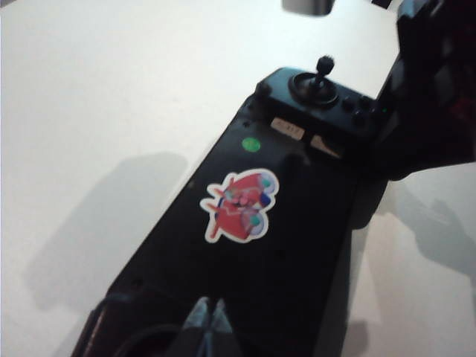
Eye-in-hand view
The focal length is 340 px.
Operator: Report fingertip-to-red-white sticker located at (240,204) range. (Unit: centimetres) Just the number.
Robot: 7.0
